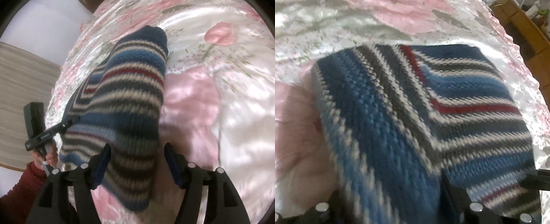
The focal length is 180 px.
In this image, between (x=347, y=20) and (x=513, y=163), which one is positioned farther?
(x=347, y=20)

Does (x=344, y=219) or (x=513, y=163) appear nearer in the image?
(x=344, y=219)

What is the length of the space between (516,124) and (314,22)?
0.29 meters

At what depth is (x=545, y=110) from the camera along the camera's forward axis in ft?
1.83

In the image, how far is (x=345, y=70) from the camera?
0.13 m

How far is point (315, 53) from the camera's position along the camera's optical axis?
7.06 inches

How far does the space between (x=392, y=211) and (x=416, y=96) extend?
0.286 feet

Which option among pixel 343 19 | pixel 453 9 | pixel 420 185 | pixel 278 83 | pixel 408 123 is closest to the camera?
pixel 420 185

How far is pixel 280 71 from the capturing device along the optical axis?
142 millimetres

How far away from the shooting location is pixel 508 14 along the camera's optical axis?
61.44 inches

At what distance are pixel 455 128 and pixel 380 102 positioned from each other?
75mm

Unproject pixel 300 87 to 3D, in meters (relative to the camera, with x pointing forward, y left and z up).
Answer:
(0.150, 0.111, 0.028)

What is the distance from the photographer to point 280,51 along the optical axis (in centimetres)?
14.8

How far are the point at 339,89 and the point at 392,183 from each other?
0.07m

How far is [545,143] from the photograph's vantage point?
38.1 centimetres

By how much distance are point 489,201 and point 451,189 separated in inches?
3.36

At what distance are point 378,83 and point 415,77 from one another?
37mm

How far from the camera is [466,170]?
14.2 centimetres

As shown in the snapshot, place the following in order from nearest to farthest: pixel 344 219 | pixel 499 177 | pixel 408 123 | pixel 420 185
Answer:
1. pixel 344 219
2. pixel 420 185
3. pixel 408 123
4. pixel 499 177

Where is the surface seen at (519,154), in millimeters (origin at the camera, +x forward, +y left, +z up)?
(180, -131, -47)

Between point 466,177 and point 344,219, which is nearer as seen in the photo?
point 344,219

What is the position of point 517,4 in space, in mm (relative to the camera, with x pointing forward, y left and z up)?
(1474, -1229, 1281)

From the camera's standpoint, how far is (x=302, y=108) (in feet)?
0.46
